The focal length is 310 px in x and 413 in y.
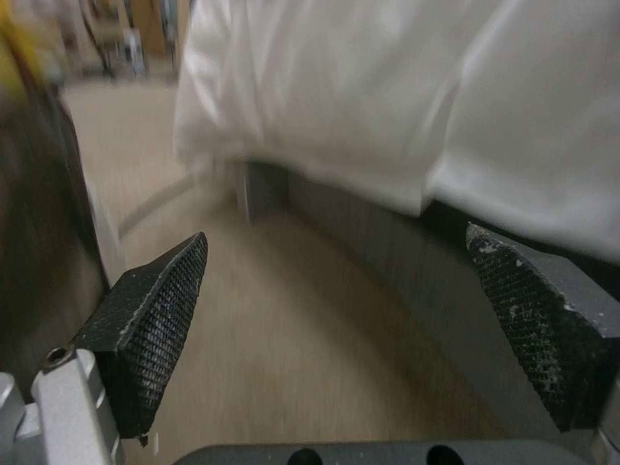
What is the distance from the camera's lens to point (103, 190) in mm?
668

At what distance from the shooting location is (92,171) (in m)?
0.71
